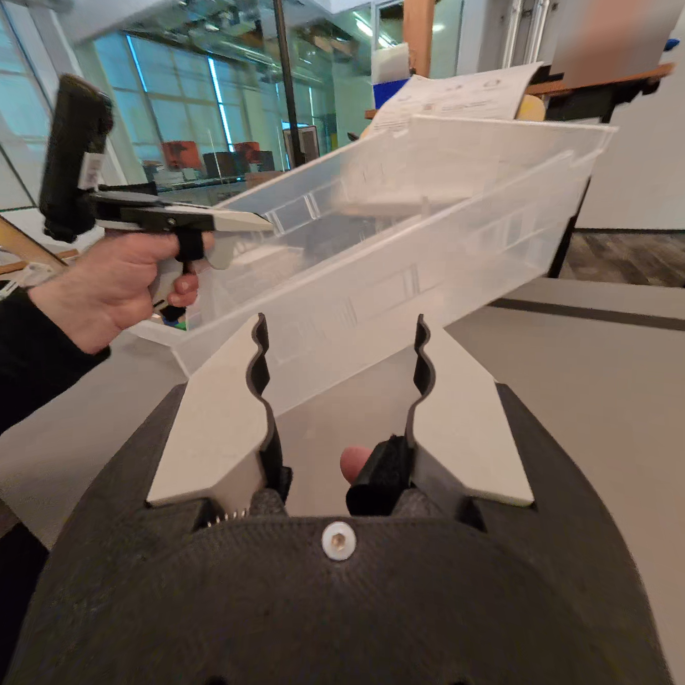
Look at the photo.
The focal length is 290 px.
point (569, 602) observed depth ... 4.6 cm
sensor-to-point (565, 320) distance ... 46.7 cm
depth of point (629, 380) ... 34.1 cm
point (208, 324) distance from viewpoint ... 14.7 cm
